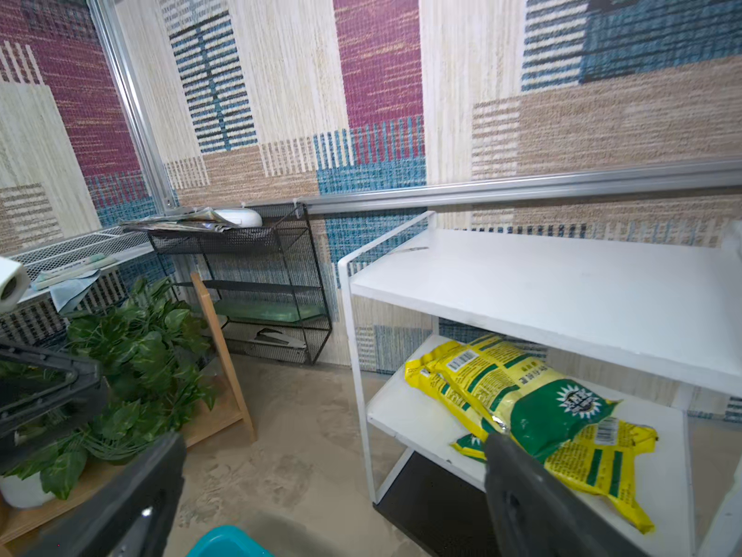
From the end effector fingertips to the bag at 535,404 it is thirty centimetres.
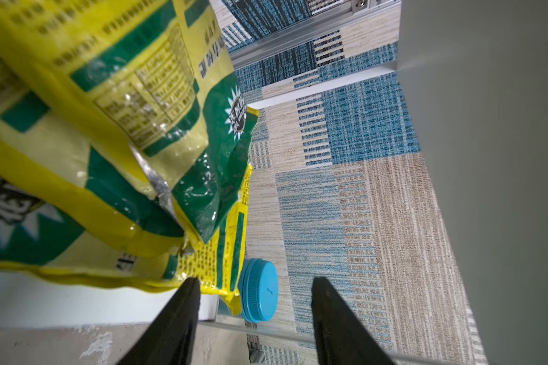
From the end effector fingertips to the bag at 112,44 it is ten centimetres.
